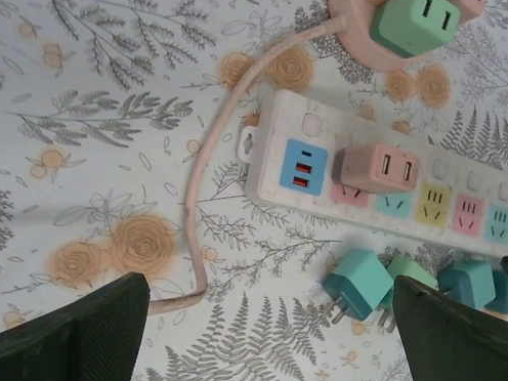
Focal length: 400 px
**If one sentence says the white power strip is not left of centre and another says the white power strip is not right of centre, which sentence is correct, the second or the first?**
the first

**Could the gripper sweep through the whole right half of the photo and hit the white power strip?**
yes

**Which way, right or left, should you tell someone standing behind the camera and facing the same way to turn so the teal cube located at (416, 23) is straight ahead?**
right

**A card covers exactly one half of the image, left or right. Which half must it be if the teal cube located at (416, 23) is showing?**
left

